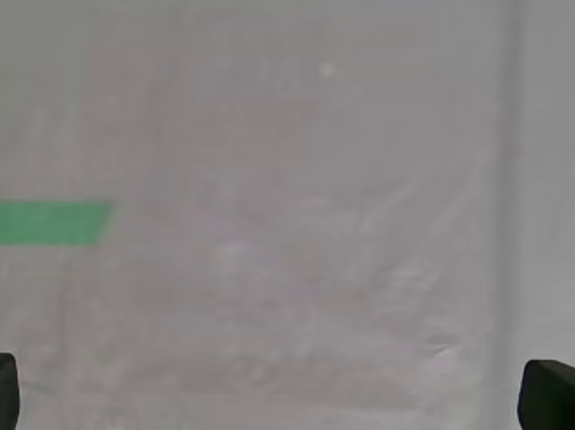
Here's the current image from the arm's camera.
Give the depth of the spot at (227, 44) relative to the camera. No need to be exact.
11 inches
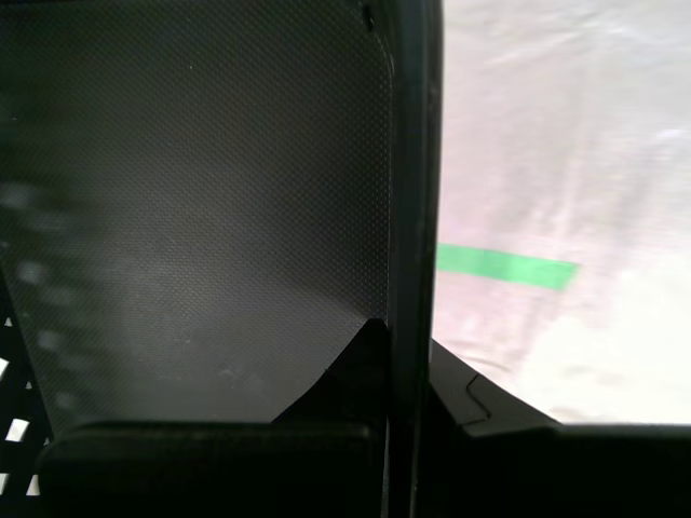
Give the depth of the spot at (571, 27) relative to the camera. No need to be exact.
10 inches
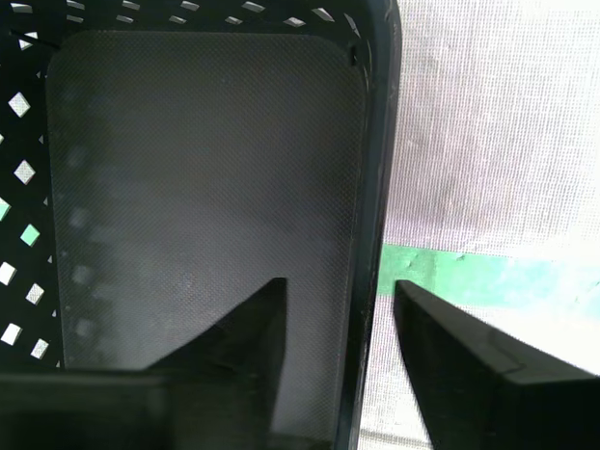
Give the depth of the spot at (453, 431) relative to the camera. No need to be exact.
3 inches
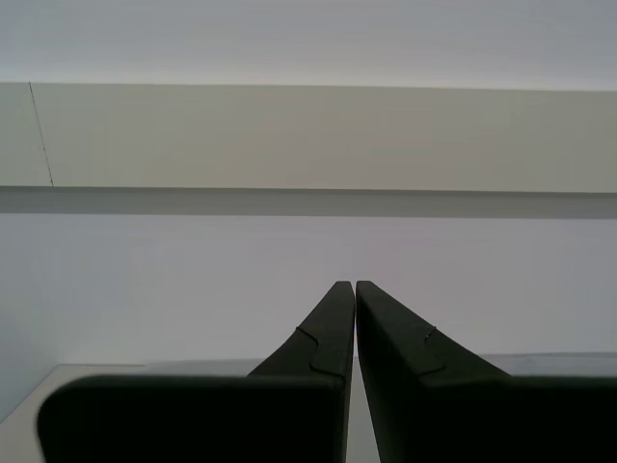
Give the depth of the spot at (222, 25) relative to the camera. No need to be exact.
17 inches
